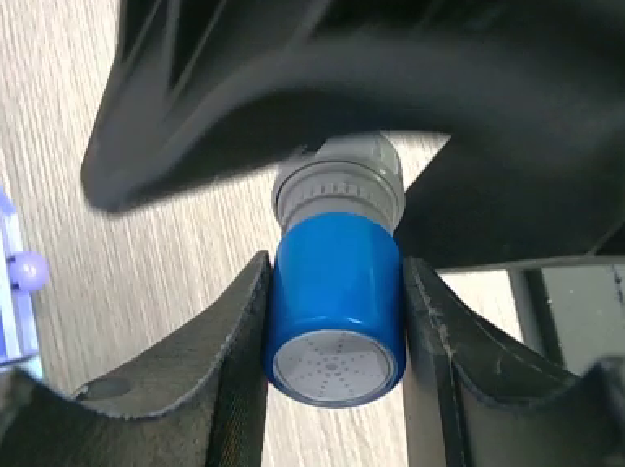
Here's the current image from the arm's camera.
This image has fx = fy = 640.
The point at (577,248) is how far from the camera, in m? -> 0.133
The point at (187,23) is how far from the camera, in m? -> 0.092
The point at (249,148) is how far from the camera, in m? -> 0.086
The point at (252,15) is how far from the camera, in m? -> 0.085
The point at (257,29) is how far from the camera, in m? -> 0.084
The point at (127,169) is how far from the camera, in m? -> 0.105
